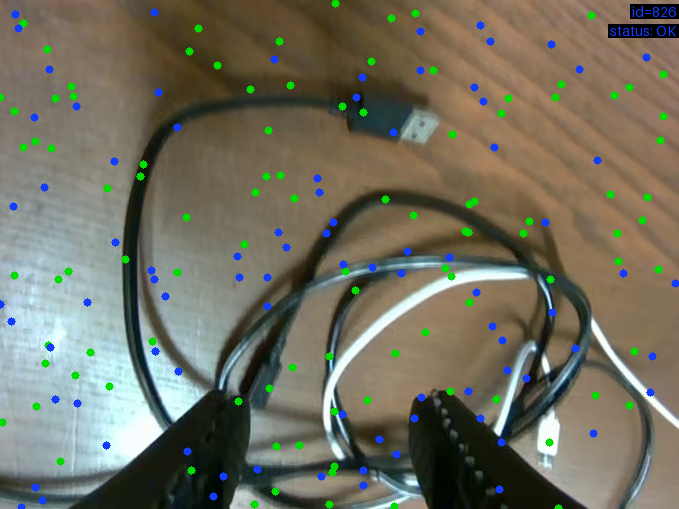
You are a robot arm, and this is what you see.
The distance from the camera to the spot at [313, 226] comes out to 7.2 in.
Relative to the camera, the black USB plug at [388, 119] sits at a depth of 7.0 in.
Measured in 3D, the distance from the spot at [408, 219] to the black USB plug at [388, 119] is 1.7 in.
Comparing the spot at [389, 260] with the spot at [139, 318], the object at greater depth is the spot at [389, 260].
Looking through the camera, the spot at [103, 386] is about 6.7 in away.
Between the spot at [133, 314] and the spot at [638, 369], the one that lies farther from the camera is the spot at [638, 369].
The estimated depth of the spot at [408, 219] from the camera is 7.7 in.
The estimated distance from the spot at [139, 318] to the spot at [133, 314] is 0.1 in.
